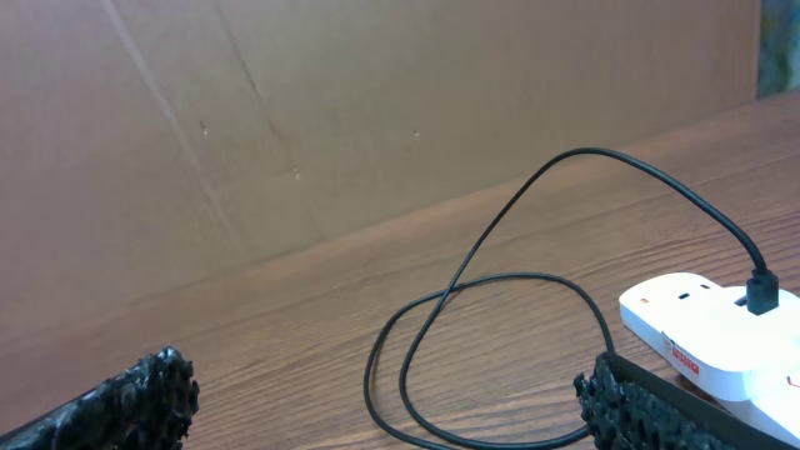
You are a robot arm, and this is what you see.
fingertips to the white adapter: 21 cm
